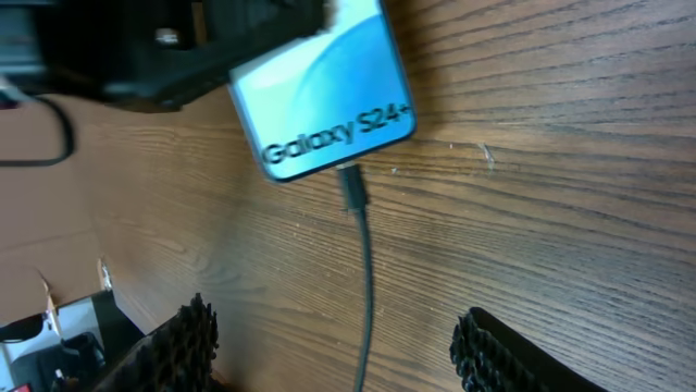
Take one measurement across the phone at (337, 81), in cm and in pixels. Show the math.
True size ≈ 7.6 cm
Edge pixels: (241, 119), (399, 58)
Apparent size = sqrt((399 - 241)^2 + (119 - 58)^2) = 169 px
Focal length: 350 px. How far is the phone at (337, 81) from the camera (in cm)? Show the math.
Depth = focal length * true size / apparent size = 350 * 7.6 / 169 = 15.7 cm
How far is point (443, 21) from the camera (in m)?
0.18
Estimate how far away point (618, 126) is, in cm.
14.4
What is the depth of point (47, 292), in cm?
74.0
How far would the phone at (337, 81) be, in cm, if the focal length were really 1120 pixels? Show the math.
Depth = focal length * true size / apparent size = 1120 * 7.6 / 169 = 50.4 cm
